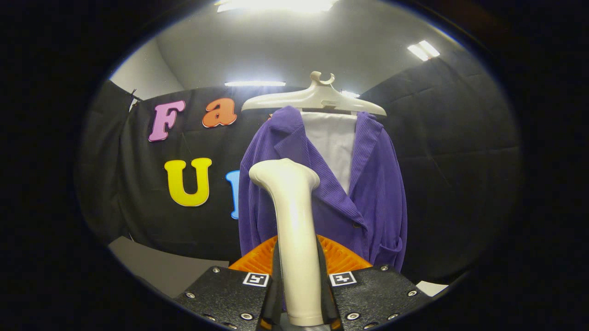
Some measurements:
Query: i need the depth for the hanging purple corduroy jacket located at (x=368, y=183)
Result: 28.7 cm
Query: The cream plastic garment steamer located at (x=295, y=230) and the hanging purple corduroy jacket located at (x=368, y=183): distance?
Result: 22.9 cm
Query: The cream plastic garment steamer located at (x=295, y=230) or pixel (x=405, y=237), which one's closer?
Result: The cream plastic garment steamer located at (x=295, y=230)
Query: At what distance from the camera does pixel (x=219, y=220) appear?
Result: 73.8 cm
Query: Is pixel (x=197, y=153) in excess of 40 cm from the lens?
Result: Yep
